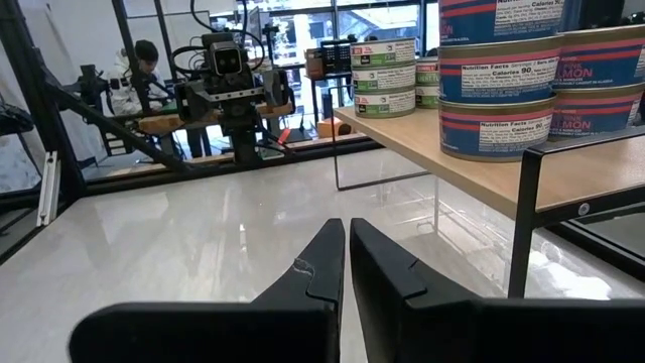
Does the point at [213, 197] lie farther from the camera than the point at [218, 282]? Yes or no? Yes
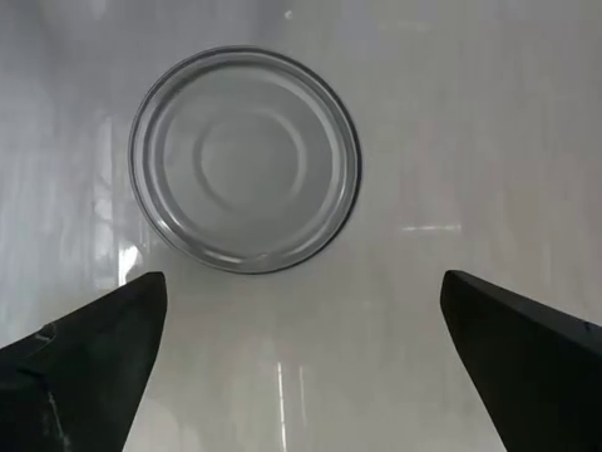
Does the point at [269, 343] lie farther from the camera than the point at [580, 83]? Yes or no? No
